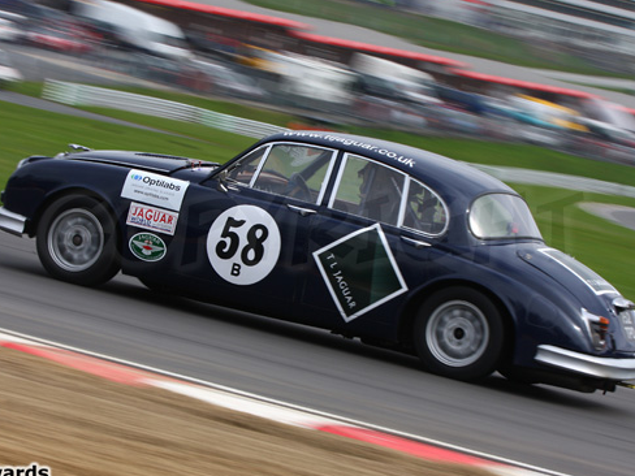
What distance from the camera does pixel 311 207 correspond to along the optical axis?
14906mm

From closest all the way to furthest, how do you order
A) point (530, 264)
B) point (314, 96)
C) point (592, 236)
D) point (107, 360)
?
point (107, 360)
point (530, 264)
point (592, 236)
point (314, 96)

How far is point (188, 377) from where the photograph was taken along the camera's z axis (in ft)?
38.8

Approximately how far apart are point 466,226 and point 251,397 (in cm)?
351

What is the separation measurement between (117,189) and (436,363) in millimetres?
3091

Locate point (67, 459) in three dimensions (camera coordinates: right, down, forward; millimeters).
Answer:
(-1108, 982, 8727)

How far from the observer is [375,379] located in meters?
13.6

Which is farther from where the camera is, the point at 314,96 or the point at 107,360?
the point at 314,96

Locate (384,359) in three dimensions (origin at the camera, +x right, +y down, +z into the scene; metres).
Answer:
(0.52, 0.94, 15.22)

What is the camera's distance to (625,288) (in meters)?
28.3

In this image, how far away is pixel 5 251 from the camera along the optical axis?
60.5ft

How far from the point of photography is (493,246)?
47.3 feet

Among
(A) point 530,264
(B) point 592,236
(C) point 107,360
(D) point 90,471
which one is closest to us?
(D) point 90,471

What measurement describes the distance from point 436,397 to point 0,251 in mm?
6493

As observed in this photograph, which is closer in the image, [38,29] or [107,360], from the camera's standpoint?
[107,360]

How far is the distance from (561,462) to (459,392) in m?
2.41

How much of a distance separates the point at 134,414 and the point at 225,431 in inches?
18.7

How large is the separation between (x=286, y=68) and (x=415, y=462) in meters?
69.2

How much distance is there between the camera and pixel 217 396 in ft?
36.9

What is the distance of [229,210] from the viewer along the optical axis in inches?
594

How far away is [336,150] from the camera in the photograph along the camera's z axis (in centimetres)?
1516

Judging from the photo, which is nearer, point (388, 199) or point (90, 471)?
point (90, 471)

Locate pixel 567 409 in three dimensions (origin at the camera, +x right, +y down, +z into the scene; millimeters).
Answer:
(1801, 1230, 14187)
